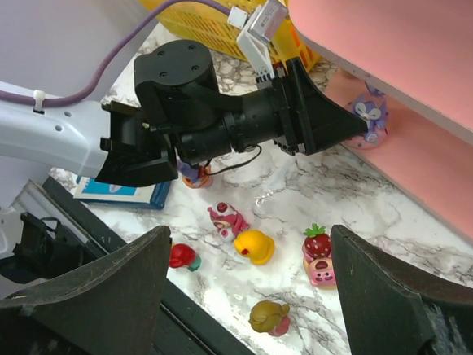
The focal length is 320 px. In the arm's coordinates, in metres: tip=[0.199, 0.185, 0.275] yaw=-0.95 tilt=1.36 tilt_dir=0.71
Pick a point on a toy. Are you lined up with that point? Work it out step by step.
Toy: pixel (269, 315)
Spot straight below the gripper: (344, 302)
Error right in the picture: about -0.075 m
Error up in the picture: about -0.015 m
Picture right, in the arm's axes = (cos(yaw), sin(yaw)) = (cos(-0.95), sin(-0.95)) = (0.582, -0.813)
Picture up, in the arm's axes = (-sin(yaw), cos(yaw)) = (0.813, 0.582)
Move = error right * picture right + error up * picture up = -0.075 * (0.582, -0.813) + (-0.015) * (0.813, 0.582) = (-0.056, 0.052) m
New position = tip + move = (0.199, 0.185) + (-0.056, 0.052) = (0.143, 0.237) m
Distance to move = sqrt((-0.056)^2 + 0.052^2) = 0.076 m
Lined up (within 0.02 m)? 0.076 >= 0.02, so no
